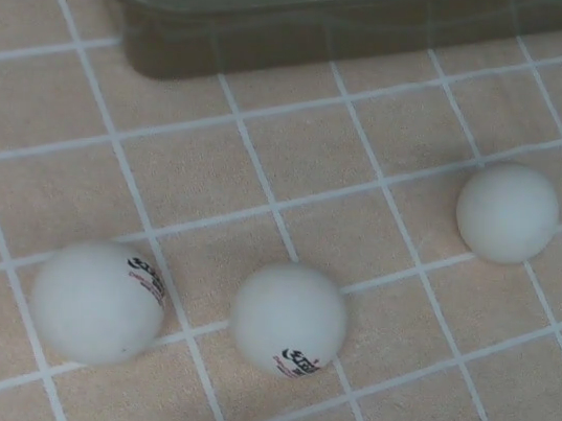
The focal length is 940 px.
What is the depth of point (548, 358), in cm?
38.6
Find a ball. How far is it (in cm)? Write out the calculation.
Location: (98, 290)
Edges: (41, 268), (154, 337)
Apparent size = sqrt((154 - 41)^2 + (337 - 268)^2) = 132 px
Physical size ≈ 4.0 cm
Distance = focal length * physical size / apparent size = 940 * 4.0 / 132 = 28.5 cm
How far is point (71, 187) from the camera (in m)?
0.338
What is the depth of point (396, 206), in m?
0.384
